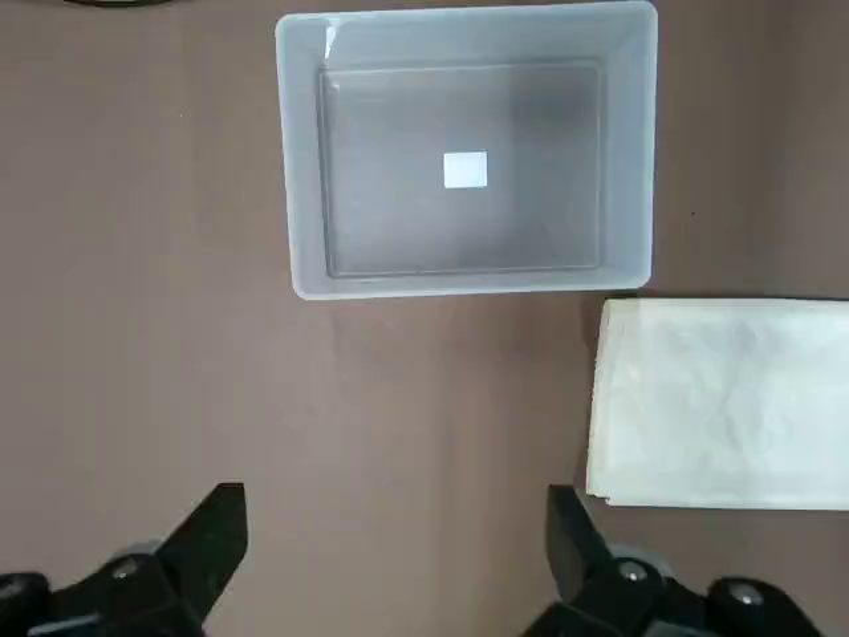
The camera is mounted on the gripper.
The lateral correction needed for the box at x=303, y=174 is to the left.
Depth-wise, along the approach, the box lies in front of the fingers by 35 centimetres.
The vertical component of the box's offset from the gripper axis, in the wrist image, is 15 centimetres up.
